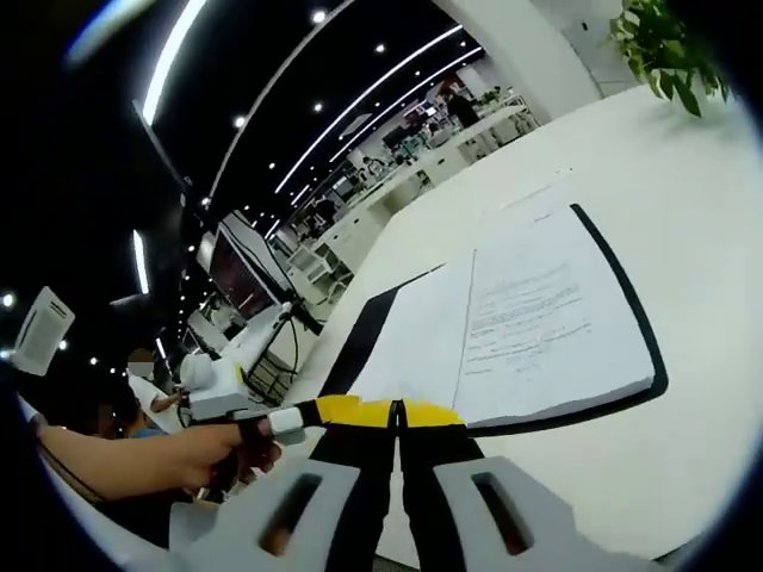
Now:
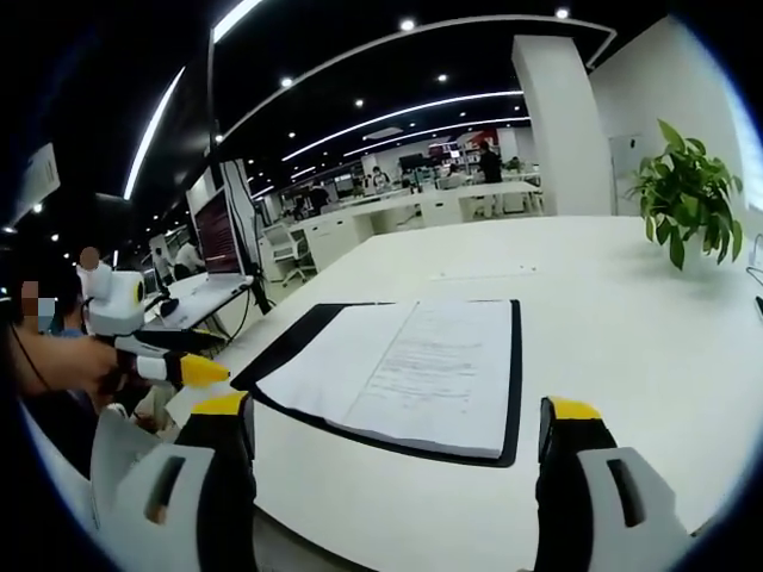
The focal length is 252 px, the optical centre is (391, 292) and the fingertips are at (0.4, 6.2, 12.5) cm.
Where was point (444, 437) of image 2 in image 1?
[586, 390]
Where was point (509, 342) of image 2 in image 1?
[596, 247]
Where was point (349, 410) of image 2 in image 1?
[454, 401]
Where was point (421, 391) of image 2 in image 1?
[530, 343]
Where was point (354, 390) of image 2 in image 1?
[452, 375]
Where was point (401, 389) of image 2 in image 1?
[505, 350]
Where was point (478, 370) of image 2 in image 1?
[581, 290]
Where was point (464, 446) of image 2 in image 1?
[613, 389]
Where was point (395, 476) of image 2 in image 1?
[559, 454]
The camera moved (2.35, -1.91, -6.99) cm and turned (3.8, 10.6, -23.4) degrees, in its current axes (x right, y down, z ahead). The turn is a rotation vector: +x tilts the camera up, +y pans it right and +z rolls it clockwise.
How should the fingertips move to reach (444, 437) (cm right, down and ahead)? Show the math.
Same point in image 1: (586, 390)
Lens distortion: too large to triangulate
Estimated depth ≈ 22.1 cm
Right of the camera ≈ 5.4 cm
Down from the camera ≈ 14.7 cm
Offset = (right, down, depth) − fingertips = (5.4, 14.7, 22.1) − (0.4, 6.2, 12.5) = (5.0, 8.5, 9.6) cm
Between the fingers? no
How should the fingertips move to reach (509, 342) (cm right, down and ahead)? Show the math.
Same point in image 1: (596, 247)
Lens distortion: too large to triangulate
Estimated depth ≈ 32.6 cm
Right of the camera ≈ 16.8 cm
Down from the camera ≈ 7.1 cm
Offset = (right, down, depth) − fingertips = (16.8, 7.1, 32.6) − (0.4, 6.2, 12.5) = (16.4, 0.9, 20.1) cm
Between the fingers? no
